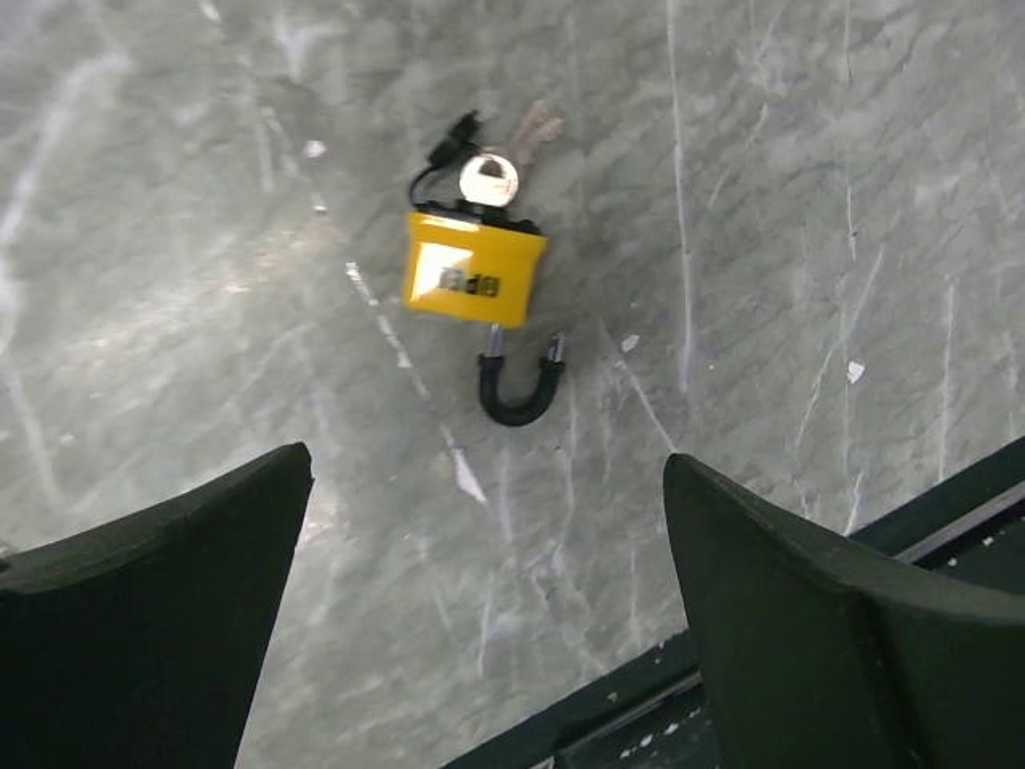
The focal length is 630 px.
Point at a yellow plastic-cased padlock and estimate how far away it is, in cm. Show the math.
Location: (471, 268)
Edge pixels: (408, 257), (533, 278)
Apparent size = √((533 - 408)² + (278 - 257)²) = 127 px
True size ≈ 4.4 cm
Distance = focal length × true size / apparent size = 630 × 4.4 / 127 = 21.8 cm
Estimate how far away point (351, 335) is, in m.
0.242
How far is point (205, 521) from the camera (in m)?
0.100
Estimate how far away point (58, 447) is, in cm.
23.3
